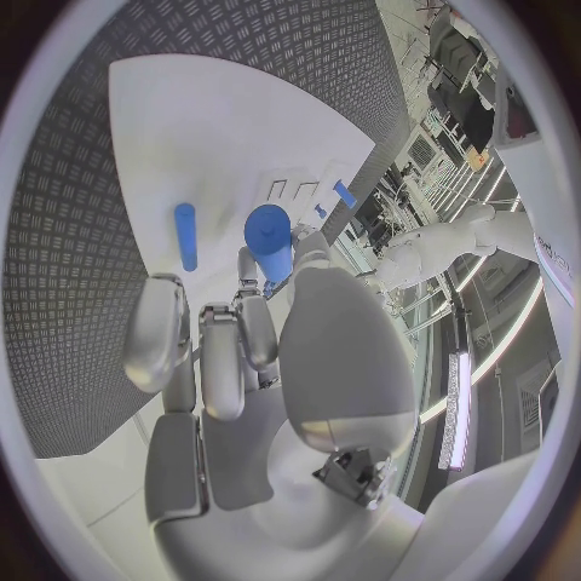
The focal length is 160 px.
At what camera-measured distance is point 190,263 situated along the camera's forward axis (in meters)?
0.12

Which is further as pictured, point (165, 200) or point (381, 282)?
point (381, 282)

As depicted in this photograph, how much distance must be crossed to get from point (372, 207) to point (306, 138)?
1908mm

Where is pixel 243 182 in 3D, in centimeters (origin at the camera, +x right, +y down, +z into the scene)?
(-3.5, -7.2, 12.2)

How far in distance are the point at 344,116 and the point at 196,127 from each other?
164 millimetres

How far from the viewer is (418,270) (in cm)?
31.4

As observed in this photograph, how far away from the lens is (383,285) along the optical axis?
0.37 metres

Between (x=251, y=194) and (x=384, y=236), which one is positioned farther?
(x=384, y=236)

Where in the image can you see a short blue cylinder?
[270,240]

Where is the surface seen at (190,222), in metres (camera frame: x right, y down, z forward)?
(-0.062, -0.036, 0.093)

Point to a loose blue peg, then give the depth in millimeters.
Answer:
(185,236), 97 millimeters

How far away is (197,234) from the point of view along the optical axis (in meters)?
0.12

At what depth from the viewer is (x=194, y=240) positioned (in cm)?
10.6

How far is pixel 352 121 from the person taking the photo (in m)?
0.16

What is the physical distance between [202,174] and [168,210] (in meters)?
0.03

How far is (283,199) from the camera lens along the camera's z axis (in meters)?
0.16

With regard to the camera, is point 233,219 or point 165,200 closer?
point 165,200

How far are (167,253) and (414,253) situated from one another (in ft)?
1.49

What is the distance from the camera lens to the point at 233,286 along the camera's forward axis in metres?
0.26
